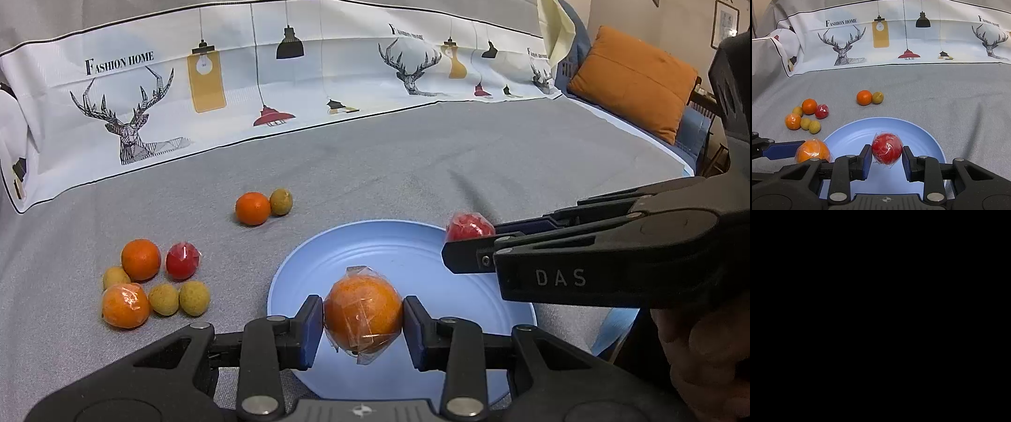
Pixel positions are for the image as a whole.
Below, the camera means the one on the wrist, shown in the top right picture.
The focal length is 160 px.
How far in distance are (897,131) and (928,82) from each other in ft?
0.692

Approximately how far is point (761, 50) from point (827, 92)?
280mm

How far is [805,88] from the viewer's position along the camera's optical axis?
467 mm

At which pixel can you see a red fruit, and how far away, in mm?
(886, 148), 136 mm

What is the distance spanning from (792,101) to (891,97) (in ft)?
0.895

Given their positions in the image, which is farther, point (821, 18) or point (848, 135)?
point (821, 18)

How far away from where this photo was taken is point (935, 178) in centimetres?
7.1

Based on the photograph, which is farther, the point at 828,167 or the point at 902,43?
the point at 902,43

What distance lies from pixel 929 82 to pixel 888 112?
0.541 ft

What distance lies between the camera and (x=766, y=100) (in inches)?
16.71

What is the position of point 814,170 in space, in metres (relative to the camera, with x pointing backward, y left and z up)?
(-0.078, 0.036, -0.034)

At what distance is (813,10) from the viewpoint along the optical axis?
1.853 ft

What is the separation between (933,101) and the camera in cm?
36.8

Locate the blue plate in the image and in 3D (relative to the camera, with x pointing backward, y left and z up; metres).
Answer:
[924, 137], at (-0.260, -0.070, -0.052)

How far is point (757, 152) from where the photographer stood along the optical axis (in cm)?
13.5

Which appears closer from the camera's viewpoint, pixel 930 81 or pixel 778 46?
pixel 930 81

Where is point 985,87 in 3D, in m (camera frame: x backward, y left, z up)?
(-0.395, -0.291, 0.050)

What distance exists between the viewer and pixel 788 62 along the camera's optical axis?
0.552 meters

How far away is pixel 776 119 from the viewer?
35.6 cm
